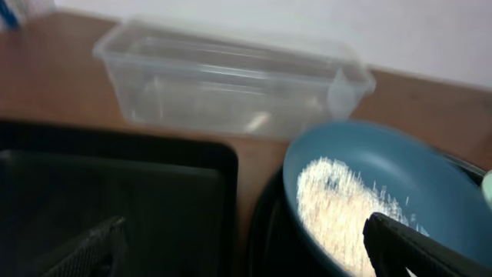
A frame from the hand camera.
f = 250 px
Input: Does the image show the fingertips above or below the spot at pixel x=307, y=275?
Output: Above.
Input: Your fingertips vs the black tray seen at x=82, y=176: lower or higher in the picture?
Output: Lower.
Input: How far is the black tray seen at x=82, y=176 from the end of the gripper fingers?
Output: About 237 millimetres.
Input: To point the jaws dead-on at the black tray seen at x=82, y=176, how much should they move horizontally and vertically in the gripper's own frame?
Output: Left 172 millimetres, then down 77 millimetres.
